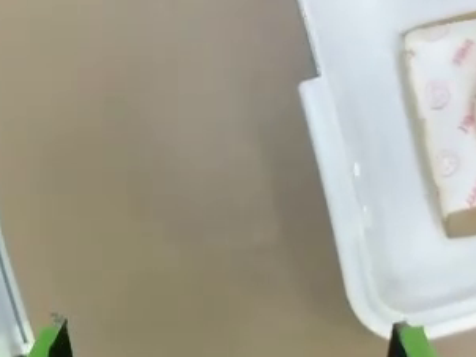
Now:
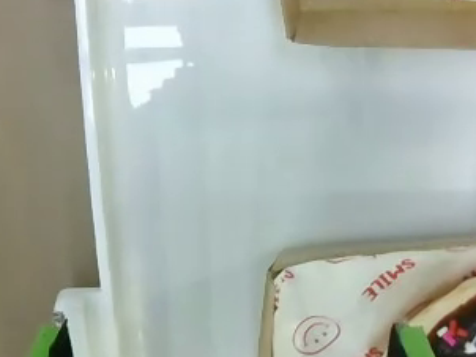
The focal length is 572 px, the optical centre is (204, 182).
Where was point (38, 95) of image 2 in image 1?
[267, 5]
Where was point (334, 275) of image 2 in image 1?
[434, 54]
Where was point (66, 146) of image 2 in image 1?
[286, 26]
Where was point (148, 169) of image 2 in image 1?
[331, 22]
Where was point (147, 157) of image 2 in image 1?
[328, 16]
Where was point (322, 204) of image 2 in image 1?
[417, 25]
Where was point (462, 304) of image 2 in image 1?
out of view
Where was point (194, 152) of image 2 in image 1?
[350, 11]
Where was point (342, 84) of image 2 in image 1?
out of view
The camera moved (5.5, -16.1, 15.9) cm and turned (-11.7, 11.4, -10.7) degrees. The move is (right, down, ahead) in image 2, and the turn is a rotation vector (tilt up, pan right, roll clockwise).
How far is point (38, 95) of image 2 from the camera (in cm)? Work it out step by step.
In image 1: (267, 5)
Lens distortion: too large to triangulate
Depth by eye ≈ 18.6 cm
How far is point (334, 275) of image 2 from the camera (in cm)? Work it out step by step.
In image 1: (434, 54)
Lens distortion: too large to triangulate
Depth by eye ≈ 18.5 cm
